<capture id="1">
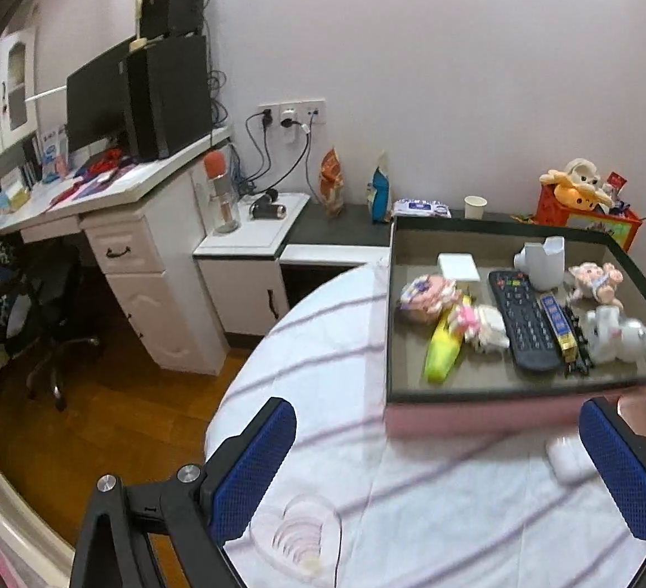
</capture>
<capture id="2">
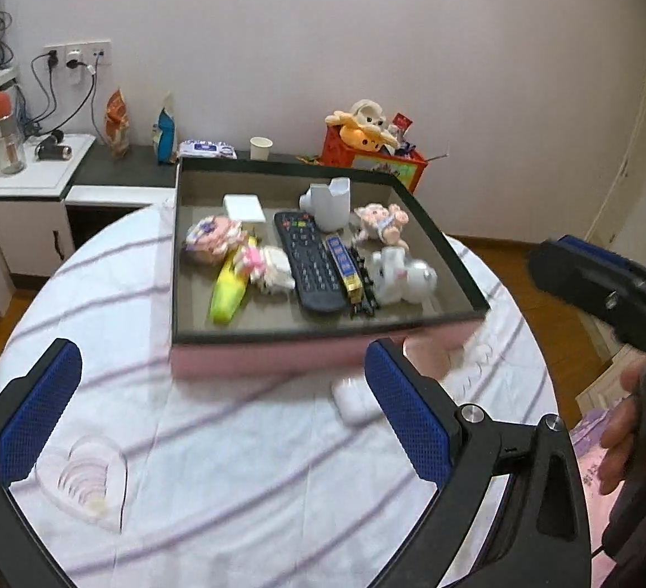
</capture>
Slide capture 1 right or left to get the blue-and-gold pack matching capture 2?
left
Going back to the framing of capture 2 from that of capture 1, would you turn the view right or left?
right
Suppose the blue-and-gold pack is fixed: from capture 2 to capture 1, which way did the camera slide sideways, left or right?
left
